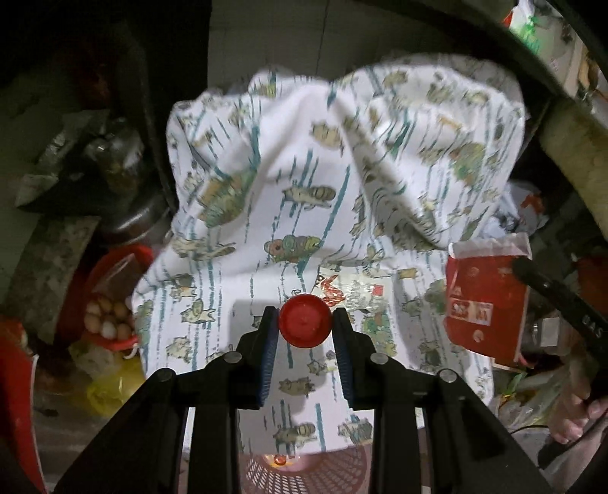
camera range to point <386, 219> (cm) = 37.0
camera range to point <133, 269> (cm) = 40.4
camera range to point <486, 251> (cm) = 17.4
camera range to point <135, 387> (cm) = 33.9
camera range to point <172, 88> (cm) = 32.7
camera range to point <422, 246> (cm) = 39.6
